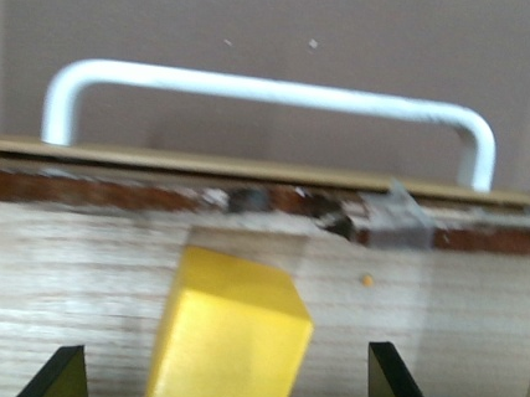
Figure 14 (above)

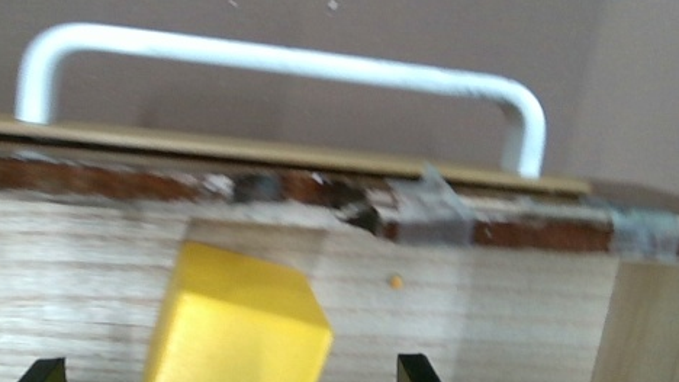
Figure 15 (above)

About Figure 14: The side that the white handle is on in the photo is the right.
